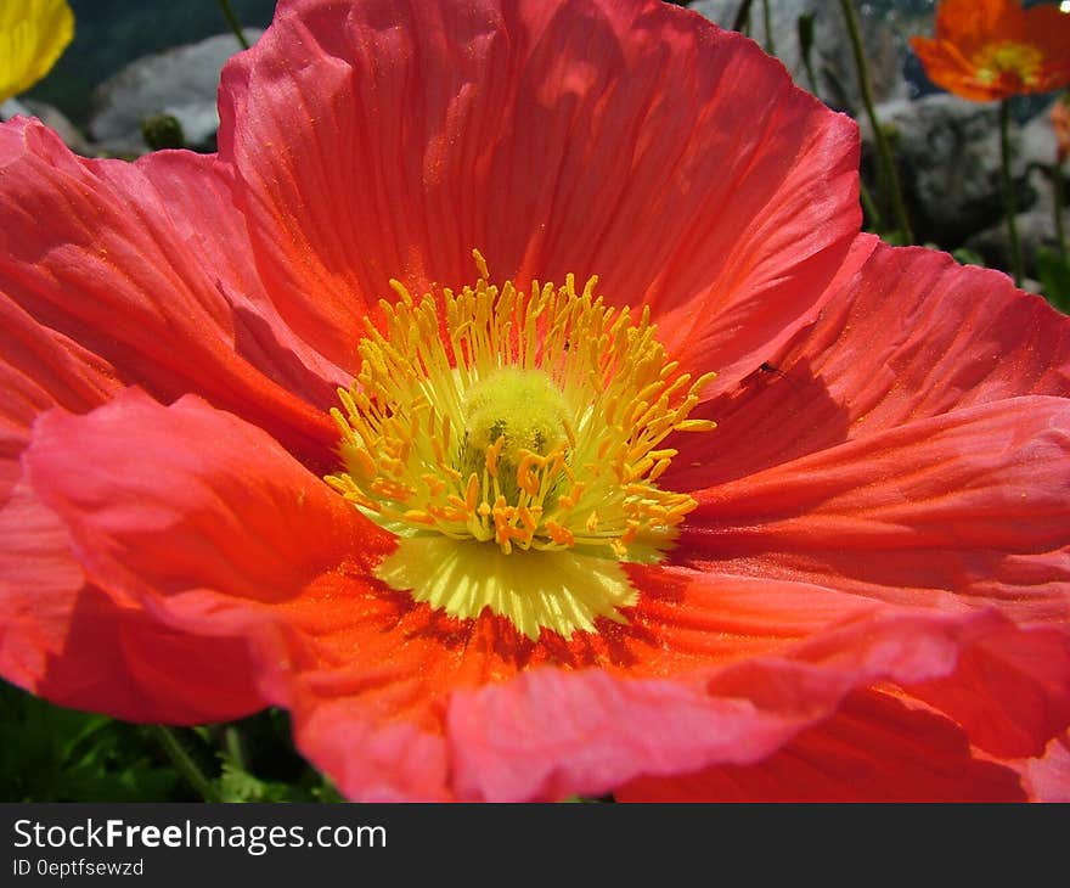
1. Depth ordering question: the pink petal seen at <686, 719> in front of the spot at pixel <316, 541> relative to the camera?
Yes.
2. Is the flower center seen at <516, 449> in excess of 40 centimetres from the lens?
No.
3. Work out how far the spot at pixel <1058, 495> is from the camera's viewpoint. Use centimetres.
About 16.1 centimetres.
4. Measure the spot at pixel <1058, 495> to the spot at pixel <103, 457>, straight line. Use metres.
About 0.081 metres.
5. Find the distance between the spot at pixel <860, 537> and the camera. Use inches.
About 6.6 inches.
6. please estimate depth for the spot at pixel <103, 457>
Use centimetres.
About 14.2 centimetres.
